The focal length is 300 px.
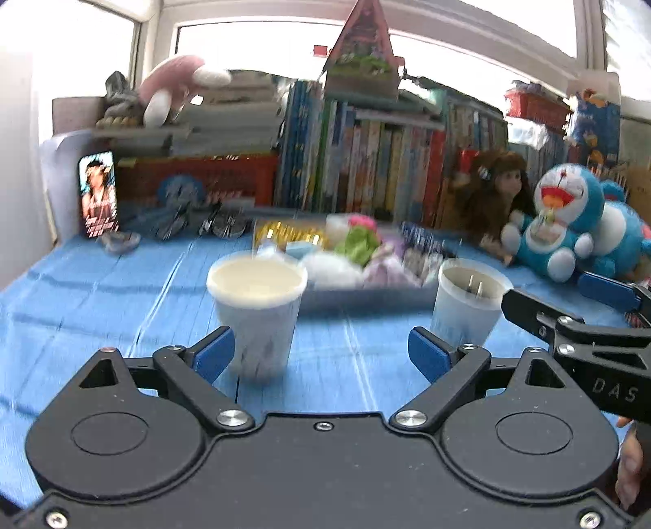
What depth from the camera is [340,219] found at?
0.487 metres

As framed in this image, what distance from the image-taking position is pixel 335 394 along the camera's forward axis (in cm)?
23.6

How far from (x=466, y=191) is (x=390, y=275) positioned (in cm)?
36.1

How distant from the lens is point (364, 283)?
0.368 metres

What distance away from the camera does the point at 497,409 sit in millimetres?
56

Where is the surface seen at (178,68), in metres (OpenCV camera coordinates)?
(-0.278, -0.361, 0.452)

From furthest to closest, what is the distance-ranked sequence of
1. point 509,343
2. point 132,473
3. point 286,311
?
point 509,343 → point 286,311 → point 132,473

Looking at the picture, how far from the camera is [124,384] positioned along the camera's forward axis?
64 mm

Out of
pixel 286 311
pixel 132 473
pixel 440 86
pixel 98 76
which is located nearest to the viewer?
pixel 132 473

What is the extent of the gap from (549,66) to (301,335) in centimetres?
108.9

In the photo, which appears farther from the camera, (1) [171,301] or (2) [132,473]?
(1) [171,301]

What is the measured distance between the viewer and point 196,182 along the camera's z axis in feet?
1.805

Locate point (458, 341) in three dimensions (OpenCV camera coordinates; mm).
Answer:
(124, 77, 251)

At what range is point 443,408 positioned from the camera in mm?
61

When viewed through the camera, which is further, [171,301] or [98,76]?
[98,76]

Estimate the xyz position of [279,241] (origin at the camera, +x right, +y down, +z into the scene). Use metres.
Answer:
(-0.062, -0.021, 0.426)

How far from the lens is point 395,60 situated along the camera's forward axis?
23.73 inches

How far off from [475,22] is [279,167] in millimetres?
713

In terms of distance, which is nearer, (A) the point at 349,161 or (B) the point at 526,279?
(B) the point at 526,279

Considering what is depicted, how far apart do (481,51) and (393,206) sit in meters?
0.565

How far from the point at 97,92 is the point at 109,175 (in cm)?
21.5

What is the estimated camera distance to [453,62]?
0.689 m

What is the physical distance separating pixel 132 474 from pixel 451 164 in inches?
28.81
